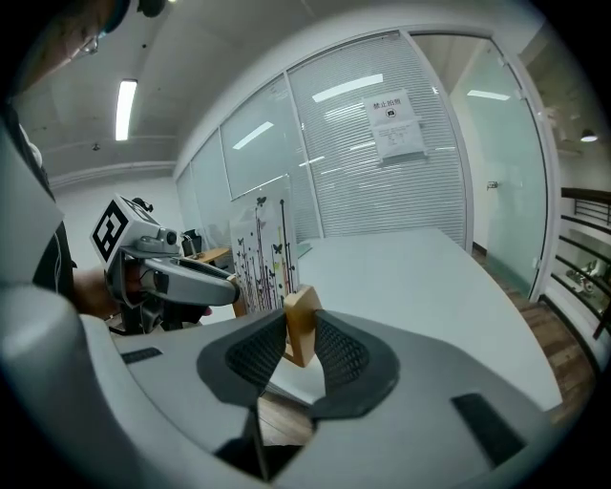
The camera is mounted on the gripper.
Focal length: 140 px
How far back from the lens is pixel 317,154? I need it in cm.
102.6 cm
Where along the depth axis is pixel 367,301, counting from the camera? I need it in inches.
13.8 in
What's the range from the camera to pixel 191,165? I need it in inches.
79.7 in
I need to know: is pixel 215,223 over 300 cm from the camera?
no
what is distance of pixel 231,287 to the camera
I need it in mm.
137 mm
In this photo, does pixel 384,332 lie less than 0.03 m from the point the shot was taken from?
no
